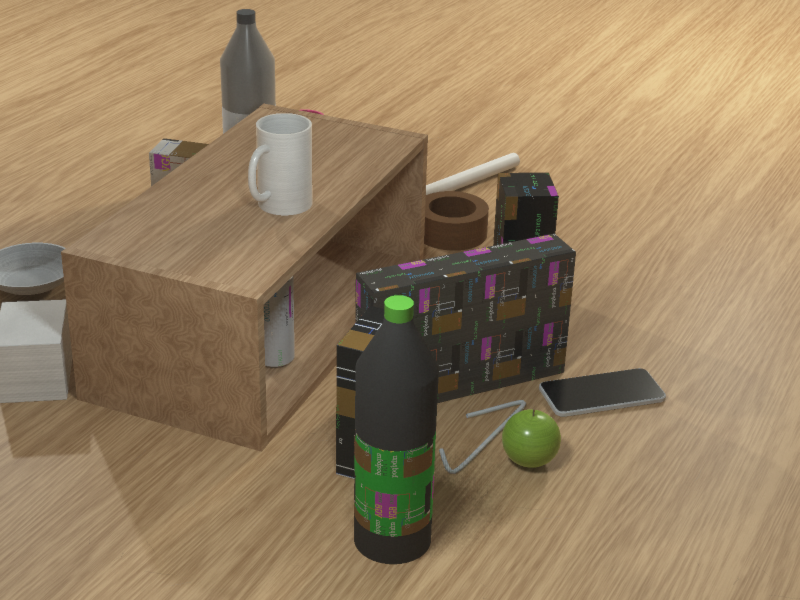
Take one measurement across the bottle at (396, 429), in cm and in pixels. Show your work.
Real span ≈ 8.5 cm
Endpoints: (355, 429), (435, 430)
Apparent span = √((435 − 355)² + (430 − 429)²) = 80 px
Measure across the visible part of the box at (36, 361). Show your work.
Real span ≈ 13.5 cm
Endpoints: (36, 301), (36, 400)
Apparent span = 400 − 301 = 99 px
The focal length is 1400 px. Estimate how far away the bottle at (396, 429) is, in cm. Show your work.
Depth = focal length × real span / apparent span = 1400 × 8.5 / 80 = 148.8 cm
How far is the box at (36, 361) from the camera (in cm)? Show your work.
Depth = focal length × real span / apparent span = 1400 × 13.5 / 99 = 190.9 cm
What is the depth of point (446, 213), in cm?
226.7
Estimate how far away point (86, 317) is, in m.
1.738
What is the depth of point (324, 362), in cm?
187.7
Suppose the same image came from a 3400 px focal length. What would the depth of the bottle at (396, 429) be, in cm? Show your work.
Depth = focal length × real span / apparent span = 3400 × 8.5 / 80 = 361.2 cm
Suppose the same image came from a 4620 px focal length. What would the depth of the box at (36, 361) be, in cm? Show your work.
Depth = focal length × real span / apparent span = 4620 × 13.5 / 99 = 630.0 cm
